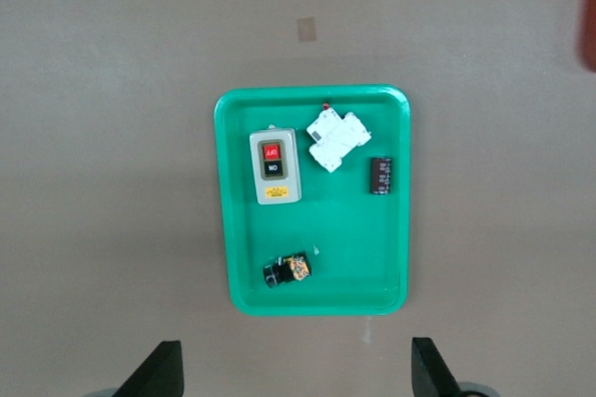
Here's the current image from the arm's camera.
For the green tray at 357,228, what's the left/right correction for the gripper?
Right by 2.3 in

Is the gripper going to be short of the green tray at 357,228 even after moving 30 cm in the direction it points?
Yes

